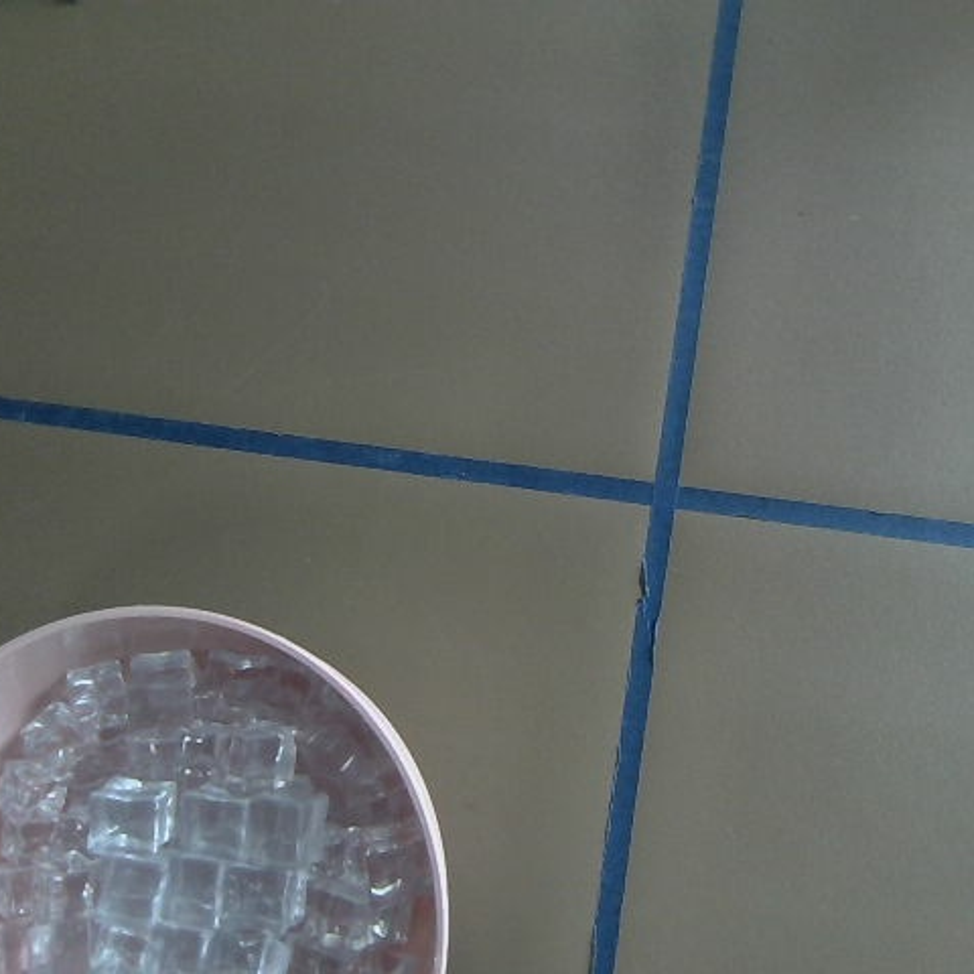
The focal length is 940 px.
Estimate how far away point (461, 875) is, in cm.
39.0
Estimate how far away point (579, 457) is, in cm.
41.0
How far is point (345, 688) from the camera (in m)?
0.304
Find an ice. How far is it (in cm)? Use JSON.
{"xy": [132, 810], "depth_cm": 33.9}
